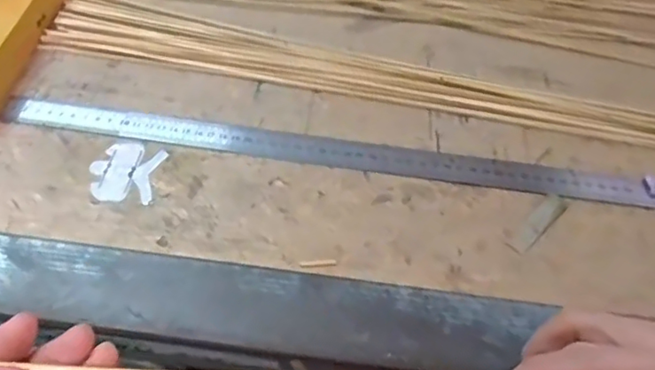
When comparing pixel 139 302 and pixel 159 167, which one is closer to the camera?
pixel 139 302

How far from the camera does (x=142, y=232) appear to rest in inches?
15.85

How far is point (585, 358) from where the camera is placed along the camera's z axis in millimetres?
276

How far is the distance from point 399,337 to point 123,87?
11.96 inches

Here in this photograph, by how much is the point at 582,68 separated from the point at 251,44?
1.032 ft

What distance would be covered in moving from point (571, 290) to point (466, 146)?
136 millimetres

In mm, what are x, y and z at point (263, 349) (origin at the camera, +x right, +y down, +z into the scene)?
(-39, 100, 359)

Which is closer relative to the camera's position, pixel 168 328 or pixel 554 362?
pixel 554 362

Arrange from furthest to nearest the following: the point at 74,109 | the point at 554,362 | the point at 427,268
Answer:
the point at 74,109 > the point at 427,268 > the point at 554,362

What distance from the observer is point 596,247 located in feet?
1.43

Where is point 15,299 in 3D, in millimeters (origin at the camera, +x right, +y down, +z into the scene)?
(-196, 72, 362)

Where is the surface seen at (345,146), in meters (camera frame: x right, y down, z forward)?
(0.014, -0.031, 0.464)

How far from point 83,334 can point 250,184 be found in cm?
22.6

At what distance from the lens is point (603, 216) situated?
0.45 m

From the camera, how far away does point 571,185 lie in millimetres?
465

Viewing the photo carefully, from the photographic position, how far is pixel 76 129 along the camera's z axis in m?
0.45

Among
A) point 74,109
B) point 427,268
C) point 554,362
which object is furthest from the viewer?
point 74,109

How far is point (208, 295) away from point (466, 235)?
0.611 ft

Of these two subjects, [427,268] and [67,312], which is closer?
[67,312]

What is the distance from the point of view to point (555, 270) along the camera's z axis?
419mm

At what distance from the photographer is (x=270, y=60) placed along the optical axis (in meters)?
0.51

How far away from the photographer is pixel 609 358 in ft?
0.89

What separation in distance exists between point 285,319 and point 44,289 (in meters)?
0.15
